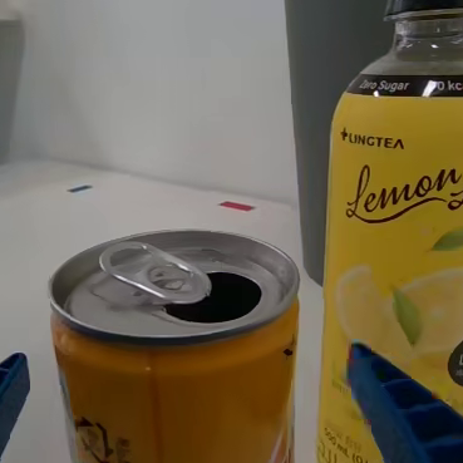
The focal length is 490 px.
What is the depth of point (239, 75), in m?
0.615
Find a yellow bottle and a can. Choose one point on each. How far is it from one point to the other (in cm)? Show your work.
Yellow bottle: pixel (409, 222), depth: about 14.7 cm
Can: pixel (177, 387), depth: about 8.3 cm
Gap across the image: about 7.4 cm
Depth gap = 14.7 - 8.3 = 6.4 cm
Total distance = sqrt(gap across the image^2 + depth gap^2) = sqrt(7.4^2 + 6.4^2) = 9.8 cm
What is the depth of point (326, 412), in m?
0.194
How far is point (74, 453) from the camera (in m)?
0.102
